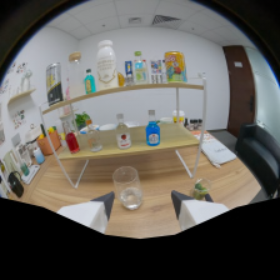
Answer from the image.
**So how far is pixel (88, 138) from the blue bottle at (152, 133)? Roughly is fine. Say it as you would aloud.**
Nineteen centimetres

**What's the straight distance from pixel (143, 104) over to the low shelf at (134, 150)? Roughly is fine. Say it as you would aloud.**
One hundred eighty-six centimetres

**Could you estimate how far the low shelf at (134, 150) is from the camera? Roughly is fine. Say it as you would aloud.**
Thirty centimetres

